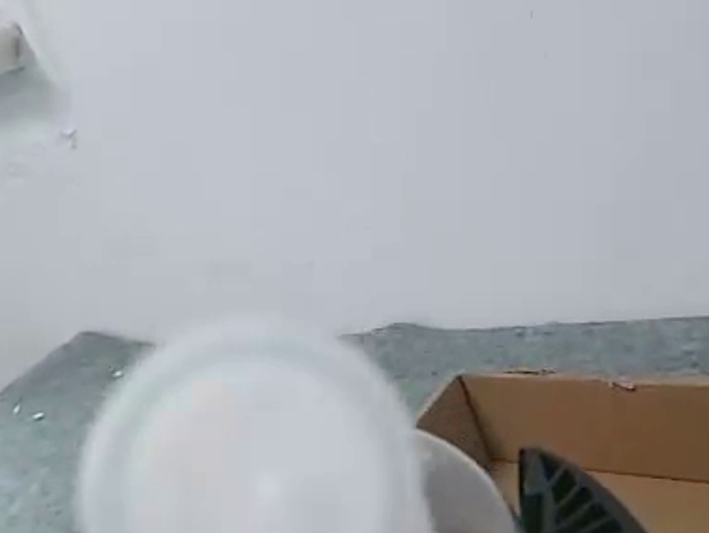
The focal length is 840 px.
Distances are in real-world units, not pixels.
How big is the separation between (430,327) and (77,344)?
0.40 metres

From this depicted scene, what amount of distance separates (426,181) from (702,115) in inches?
7.49

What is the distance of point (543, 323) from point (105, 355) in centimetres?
45.2

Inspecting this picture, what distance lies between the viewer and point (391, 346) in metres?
0.69

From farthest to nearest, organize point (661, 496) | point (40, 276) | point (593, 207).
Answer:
point (40, 276), point (593, 207), point (661, 496)

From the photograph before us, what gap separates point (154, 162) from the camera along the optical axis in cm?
72.3

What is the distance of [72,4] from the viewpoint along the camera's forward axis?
68.7 cm

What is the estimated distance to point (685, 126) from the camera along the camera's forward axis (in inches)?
20.12

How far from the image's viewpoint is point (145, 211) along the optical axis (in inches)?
29.79

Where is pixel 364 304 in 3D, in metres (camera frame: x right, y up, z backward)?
(0.009, -0.032, -0.707)

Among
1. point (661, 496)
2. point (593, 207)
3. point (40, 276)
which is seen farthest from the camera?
point (40, 276)

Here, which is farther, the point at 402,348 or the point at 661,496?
the point at 402,348

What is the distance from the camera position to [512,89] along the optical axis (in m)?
0.55

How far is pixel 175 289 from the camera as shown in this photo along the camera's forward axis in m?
0.79

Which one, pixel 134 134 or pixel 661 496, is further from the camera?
pixel 134 134

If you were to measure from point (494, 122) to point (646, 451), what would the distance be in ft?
0.81

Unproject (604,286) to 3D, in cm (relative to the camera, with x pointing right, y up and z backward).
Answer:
(17.8, -1.4, -60.1)

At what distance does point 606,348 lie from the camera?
585 mm

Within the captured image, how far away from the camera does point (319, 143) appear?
629 millimetres

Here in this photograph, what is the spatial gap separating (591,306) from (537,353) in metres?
0.05

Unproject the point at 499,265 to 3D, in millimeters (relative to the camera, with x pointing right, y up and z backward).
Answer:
(109, 1, -633)

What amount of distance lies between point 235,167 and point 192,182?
2.07 inches
